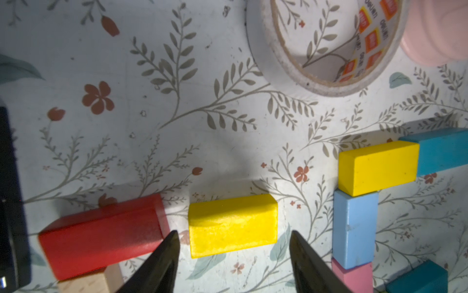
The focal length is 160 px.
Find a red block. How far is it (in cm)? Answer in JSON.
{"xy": [101, 241], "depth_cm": 9.2}
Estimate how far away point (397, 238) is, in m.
0.162
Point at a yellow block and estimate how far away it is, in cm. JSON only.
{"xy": [233, 226], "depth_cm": 10.5}
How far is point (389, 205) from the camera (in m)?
0.152
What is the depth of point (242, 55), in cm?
10.4
